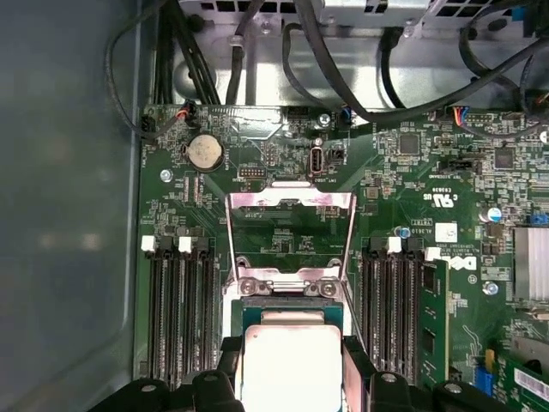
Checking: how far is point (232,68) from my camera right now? Approx. 223 mm
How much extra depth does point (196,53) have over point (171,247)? Approx. 30 mm
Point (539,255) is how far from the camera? Approx. 192 mm
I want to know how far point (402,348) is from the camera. Approx. 196 mm
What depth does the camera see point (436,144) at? Approx. 206 mm
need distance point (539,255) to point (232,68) Approx. 216 mm
